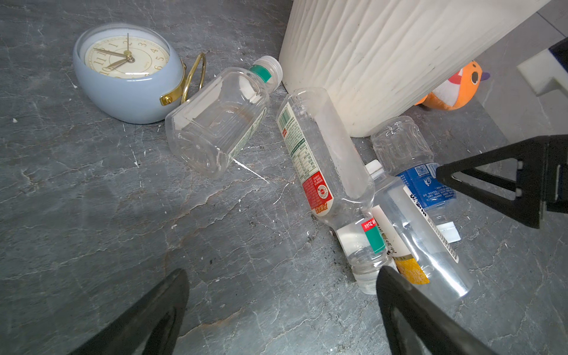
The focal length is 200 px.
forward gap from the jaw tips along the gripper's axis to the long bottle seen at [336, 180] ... 10.4 cm
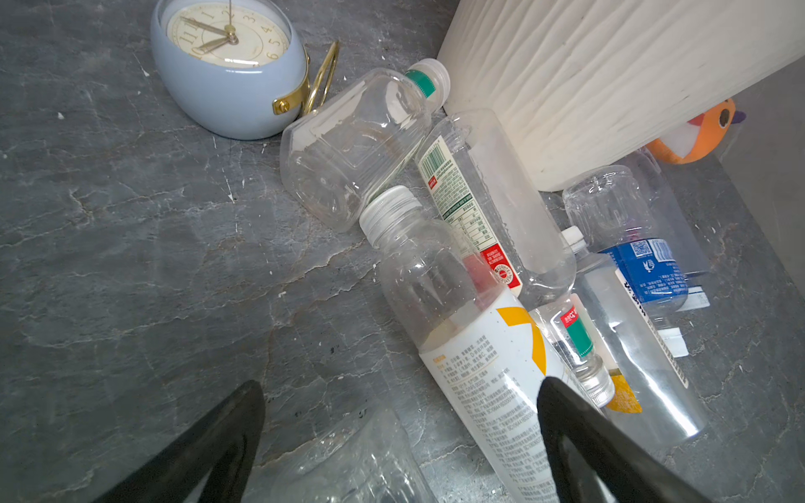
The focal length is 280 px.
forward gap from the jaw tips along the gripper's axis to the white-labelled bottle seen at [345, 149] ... 10.5 cm
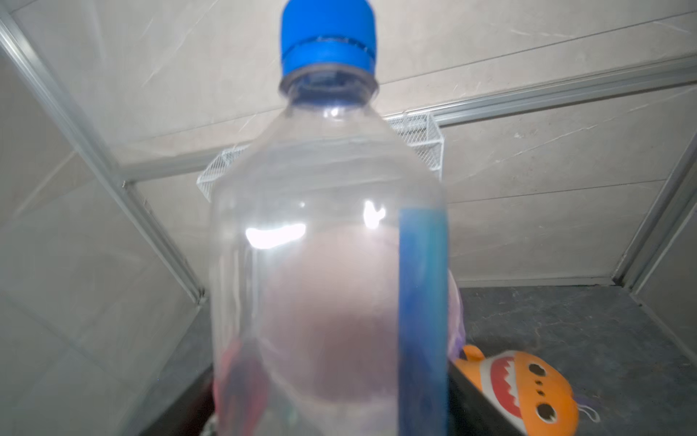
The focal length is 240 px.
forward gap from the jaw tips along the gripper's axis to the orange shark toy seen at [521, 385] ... 15.9 cm
